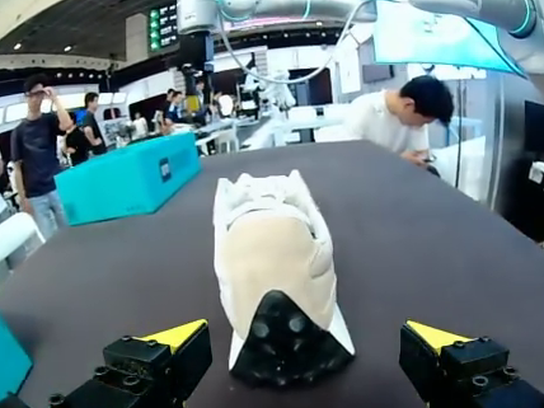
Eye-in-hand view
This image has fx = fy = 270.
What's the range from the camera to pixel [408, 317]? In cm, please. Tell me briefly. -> Seen from the camera, pixel [408, 317] lies at a depth of 19.8 centimeters.
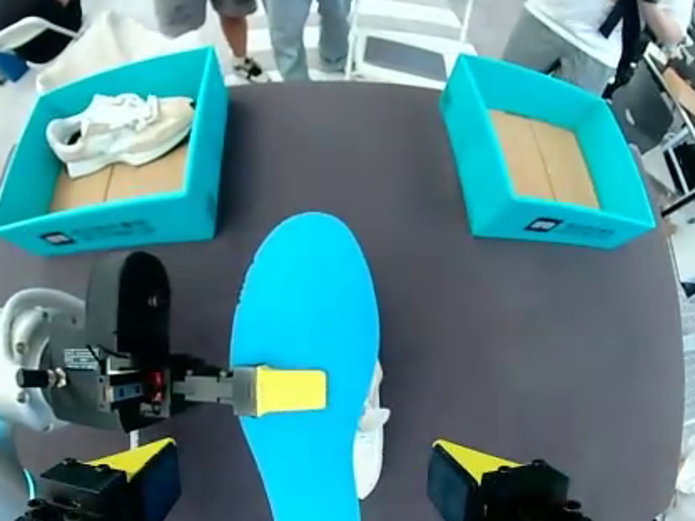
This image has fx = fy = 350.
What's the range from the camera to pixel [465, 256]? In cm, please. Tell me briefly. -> Seen from the camera, pixel [465, 256] lies at a depth of 54.8 centimeters.
